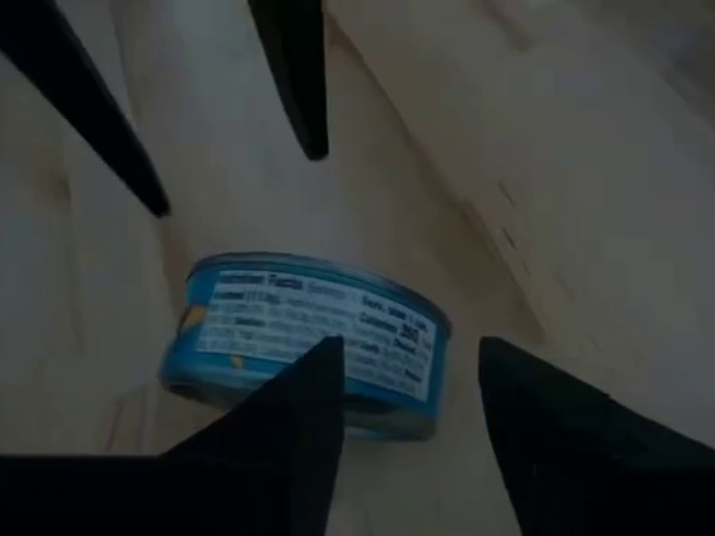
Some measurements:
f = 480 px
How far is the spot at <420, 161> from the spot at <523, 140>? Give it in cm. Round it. 5 centimetres
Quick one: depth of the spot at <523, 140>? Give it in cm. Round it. 22 centimetres
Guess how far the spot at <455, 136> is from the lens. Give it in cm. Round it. 24 centimetres
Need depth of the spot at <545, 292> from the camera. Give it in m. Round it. 0.19 metres
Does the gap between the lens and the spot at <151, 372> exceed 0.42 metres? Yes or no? no
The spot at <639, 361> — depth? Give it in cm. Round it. 17 centimetres
